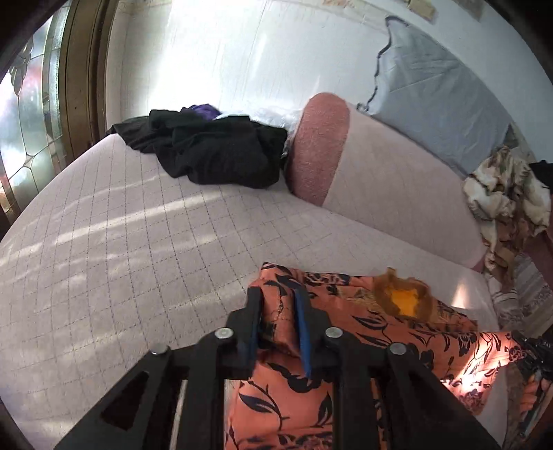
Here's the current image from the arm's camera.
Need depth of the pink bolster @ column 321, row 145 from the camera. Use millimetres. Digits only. 419
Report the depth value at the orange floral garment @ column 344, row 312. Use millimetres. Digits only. 246
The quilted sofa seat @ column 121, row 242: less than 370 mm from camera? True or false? true
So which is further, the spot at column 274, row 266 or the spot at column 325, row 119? spot at column 325, row 119
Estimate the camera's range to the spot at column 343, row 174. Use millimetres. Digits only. 428
